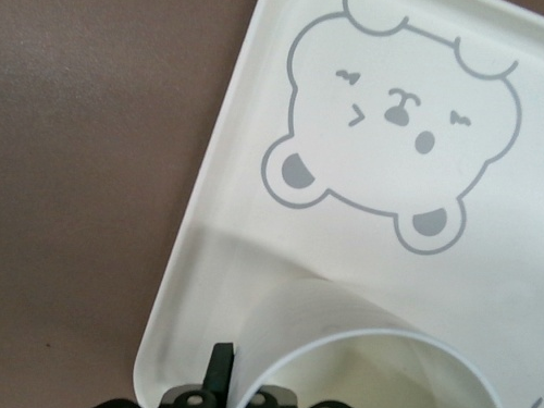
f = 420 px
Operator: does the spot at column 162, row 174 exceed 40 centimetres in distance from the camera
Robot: No
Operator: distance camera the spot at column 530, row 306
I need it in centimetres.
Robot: 19.3 centimetres
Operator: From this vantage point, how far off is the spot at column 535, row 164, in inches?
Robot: 7.3 inches
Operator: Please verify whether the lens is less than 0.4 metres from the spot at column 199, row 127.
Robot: Yes
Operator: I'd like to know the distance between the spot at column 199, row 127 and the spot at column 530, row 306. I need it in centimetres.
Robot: 17.0 centimetres
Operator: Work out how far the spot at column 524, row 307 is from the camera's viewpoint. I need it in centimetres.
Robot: 19.3 centimetres
